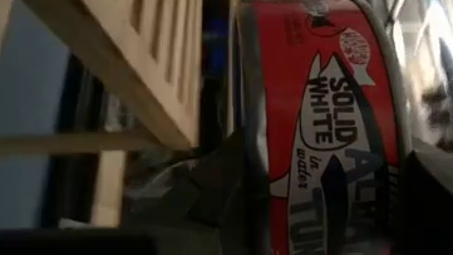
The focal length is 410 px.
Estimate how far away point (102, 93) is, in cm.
49.5
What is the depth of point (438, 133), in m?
4.398
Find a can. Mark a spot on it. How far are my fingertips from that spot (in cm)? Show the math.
Where the fingertips would meet: pixel (322, 146), depth ≈ 11.0 cm
Can: pixel (323, 104), depth ≈ 8.5 cm
Ahead = object depth - fingertip depth = 8.5 - 11.0 = -2.5 cm
Right of the fingertips ≈ -0.2 cm
Down from the fingertips ≈ -1.3 cm
Straight-line distance = sqrt(ahead^2 + right^2 + down^2) = sqrt((-2.5)^2 + (-0.2)^2 + (-1.3)^2) = 2.8 cm
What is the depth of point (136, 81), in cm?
17.8
